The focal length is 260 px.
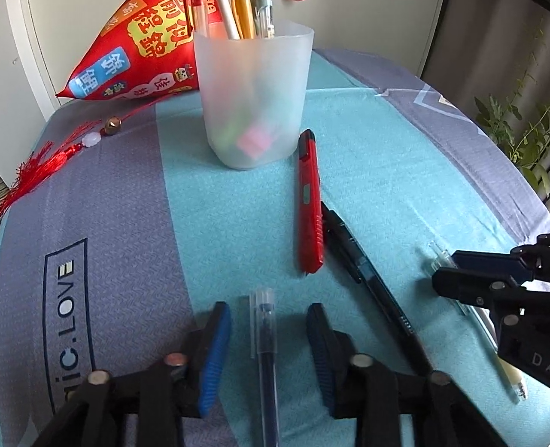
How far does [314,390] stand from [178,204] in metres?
0.134

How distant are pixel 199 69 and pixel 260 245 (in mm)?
113

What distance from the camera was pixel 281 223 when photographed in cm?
15.7

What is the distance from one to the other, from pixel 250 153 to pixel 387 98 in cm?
20.9

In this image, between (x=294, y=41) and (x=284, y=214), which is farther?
(x=284, y=214)

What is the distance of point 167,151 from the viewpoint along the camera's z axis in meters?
0.194

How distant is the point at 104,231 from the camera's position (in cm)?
14.6

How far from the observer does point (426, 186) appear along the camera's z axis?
0.614 feet

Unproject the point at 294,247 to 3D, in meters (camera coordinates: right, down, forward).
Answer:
(0.011, 0.014, 0.147)

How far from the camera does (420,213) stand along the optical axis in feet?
0.554

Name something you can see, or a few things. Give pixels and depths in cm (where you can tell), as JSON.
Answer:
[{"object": "frosted pen cup", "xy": [254, 97], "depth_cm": 14.0}, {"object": "red utility knife", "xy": [311, 204], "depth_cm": 15.5}, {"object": "red pouch", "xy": [142, 41], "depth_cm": 16.8}, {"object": "black pen", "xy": [370, 277], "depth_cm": 13.1}, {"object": "tablecloth", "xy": [378, 144], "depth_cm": 21.4}, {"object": "clear-capped blue pen", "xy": [265, 350]}]

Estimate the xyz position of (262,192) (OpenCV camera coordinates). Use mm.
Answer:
(-8, -20, 171)

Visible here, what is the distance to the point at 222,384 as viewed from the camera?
101mm

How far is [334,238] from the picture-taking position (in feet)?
0.480

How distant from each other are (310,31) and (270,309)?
0.161 metres

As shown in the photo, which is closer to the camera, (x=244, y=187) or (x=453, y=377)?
(x=453, y=377)

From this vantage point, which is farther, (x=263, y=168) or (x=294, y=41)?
(x=263, y=168)

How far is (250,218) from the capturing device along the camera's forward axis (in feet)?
0.518
